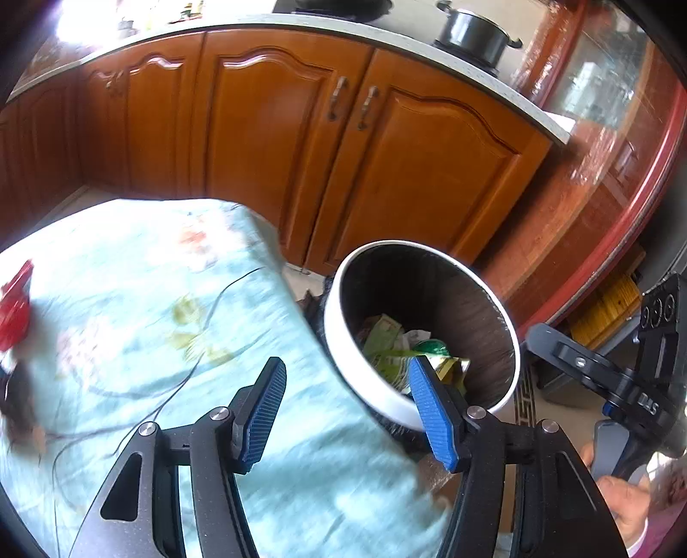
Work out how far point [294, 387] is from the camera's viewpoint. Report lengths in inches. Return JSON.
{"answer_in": 6.8}
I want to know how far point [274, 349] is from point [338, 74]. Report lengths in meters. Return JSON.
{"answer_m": 0.541}
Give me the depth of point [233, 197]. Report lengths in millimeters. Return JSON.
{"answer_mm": 693}
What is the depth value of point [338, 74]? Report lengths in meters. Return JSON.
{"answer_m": 0.432}
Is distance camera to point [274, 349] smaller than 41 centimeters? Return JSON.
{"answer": true}
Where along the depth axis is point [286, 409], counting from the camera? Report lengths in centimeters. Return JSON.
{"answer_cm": 16.0}
